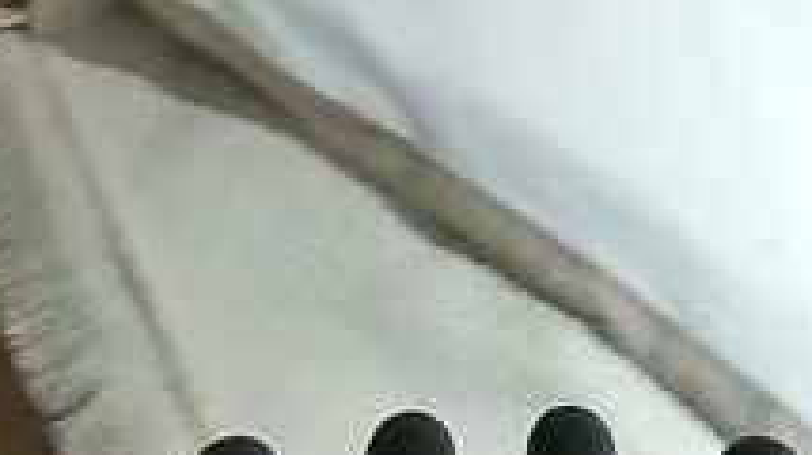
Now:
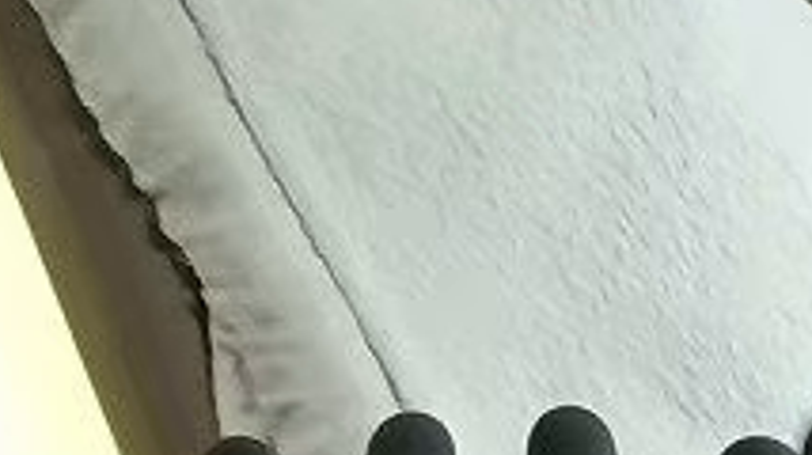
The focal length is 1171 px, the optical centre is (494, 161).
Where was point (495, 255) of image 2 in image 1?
out of view
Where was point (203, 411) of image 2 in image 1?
out of view
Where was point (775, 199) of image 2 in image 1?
out of view
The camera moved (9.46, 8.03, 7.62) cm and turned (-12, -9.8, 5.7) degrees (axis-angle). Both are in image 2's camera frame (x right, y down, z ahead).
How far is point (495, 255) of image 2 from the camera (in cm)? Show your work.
In image 1: out of view, so can't triangulate
Estimated depth ≈ 49.1 cm
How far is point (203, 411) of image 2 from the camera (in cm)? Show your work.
In image 1: out of view, so can't triangulate
Estimated depth ≈ 50.6 cm
